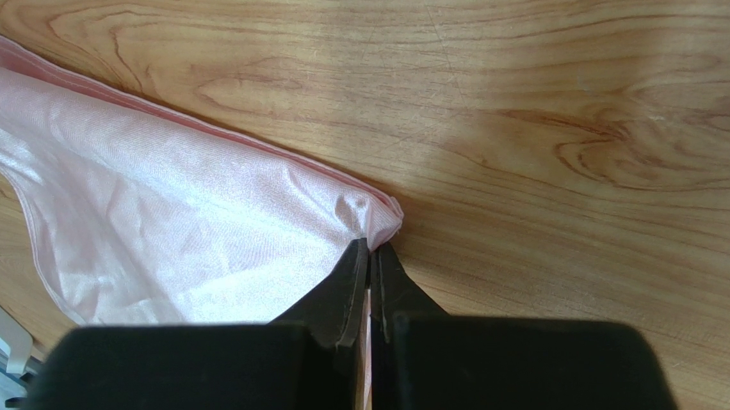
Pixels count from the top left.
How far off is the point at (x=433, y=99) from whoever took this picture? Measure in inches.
Around 4.6in.
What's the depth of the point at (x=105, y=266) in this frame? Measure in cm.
Around 26.7cm.
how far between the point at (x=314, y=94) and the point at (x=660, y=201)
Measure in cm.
Around 10.2cm.
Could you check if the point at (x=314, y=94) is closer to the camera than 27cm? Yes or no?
Yes.
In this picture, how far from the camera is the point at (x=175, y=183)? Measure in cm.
Around 18.0cm.
